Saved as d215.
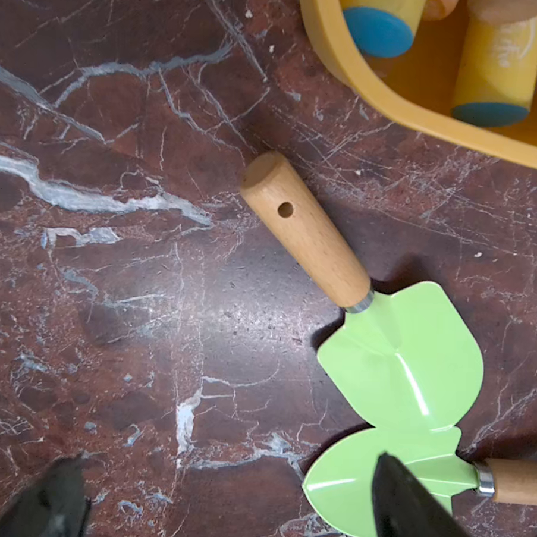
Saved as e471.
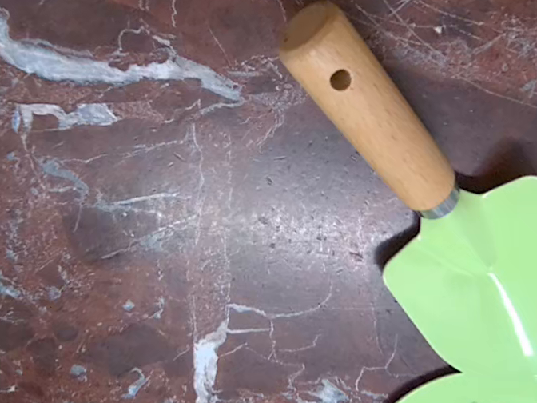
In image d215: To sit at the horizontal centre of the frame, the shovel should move left.
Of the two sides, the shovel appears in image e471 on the right.
